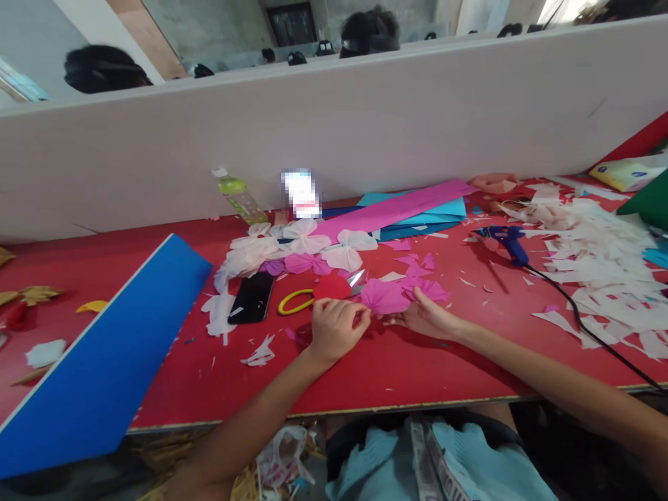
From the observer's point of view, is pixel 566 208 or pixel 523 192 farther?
pixel 523 192

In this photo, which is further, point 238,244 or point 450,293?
point 238,244

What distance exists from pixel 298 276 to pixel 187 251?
0.798ft

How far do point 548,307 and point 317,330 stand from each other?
396mm

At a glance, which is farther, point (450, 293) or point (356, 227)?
point (356, 227)

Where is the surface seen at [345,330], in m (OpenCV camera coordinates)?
(0.017, 0.143, 0.291)

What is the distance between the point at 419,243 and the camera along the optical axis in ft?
1.652

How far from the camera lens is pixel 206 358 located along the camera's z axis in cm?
40.3

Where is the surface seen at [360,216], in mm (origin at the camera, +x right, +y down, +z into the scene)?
(73, -119, 582)

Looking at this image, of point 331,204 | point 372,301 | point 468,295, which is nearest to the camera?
point 372,301

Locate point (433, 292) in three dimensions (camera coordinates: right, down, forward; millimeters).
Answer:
(189, 105, 393)

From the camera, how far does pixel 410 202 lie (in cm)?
57.9

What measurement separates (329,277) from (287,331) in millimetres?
154

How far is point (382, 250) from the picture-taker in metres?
0.507

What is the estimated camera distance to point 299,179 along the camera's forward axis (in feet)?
1.894

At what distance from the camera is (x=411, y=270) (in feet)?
1.465

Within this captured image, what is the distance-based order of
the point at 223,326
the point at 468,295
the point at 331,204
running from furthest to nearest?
the point at 331,204, the point at 223,326, the point at 468,295

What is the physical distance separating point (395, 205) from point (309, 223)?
241mm

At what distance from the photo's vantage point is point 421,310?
32.0 cm

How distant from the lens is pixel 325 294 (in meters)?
0.435

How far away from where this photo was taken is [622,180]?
0.514 m

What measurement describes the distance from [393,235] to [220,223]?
558 millimetres

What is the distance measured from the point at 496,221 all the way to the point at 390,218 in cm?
27.1
